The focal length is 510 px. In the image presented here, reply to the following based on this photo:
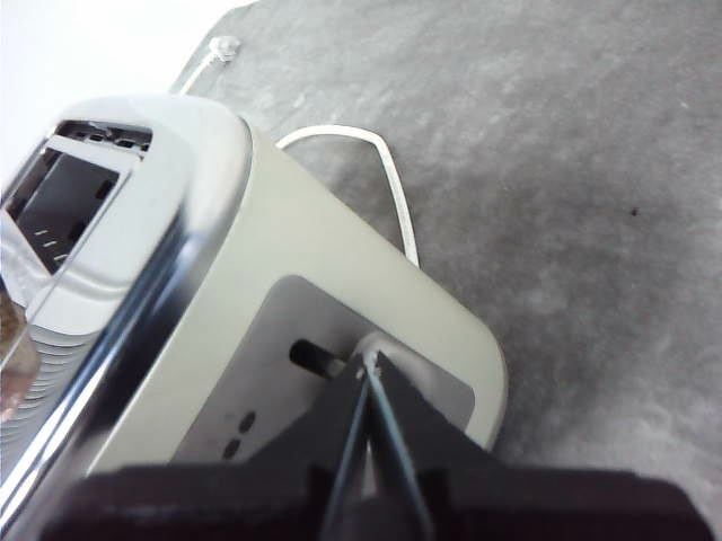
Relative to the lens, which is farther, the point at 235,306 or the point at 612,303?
the point at 612,303

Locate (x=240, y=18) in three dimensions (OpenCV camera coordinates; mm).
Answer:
(-204, -396, 807)

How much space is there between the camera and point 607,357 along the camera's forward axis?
0.219 m

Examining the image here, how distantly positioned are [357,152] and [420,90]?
0.229 ft

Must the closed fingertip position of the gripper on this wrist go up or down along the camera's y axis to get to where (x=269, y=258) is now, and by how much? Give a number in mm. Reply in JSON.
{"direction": "up", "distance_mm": 32}

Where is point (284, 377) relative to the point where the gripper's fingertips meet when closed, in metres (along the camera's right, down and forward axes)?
(-0.023, -0.002, 0.009)

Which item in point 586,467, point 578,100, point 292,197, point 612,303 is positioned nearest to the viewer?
point 292,197

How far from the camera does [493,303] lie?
0.266 m

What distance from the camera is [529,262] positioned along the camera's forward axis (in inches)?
10.41

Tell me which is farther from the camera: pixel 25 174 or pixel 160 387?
pixel 25 174

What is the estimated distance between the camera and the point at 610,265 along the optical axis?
23.7 centimetres

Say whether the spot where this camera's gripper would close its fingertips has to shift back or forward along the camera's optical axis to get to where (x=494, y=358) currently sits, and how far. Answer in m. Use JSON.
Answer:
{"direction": "forward", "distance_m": 0.091}

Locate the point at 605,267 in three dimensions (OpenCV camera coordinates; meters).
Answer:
(0.110, 0.000, 0.238)

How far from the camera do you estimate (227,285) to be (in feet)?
0.386

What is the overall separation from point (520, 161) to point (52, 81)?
815mm

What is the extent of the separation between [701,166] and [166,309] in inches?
9.32

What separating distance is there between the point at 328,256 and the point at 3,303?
106mm

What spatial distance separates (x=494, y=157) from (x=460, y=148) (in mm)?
31

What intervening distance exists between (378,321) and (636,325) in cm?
12.8

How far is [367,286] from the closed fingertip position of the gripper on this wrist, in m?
0.038

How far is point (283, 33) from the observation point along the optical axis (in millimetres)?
659

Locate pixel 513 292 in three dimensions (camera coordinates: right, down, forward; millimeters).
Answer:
(74, 12, 261)

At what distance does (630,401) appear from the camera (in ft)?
0.674

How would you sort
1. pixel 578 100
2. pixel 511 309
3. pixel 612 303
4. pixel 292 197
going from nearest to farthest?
1. pixel 292 197
2. pixel 612 303
3. pixel 511 309
4. pixel 578 100

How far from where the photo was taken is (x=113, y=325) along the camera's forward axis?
0.358ft

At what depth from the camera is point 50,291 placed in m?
0.131

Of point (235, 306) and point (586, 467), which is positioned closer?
point (235, 306)
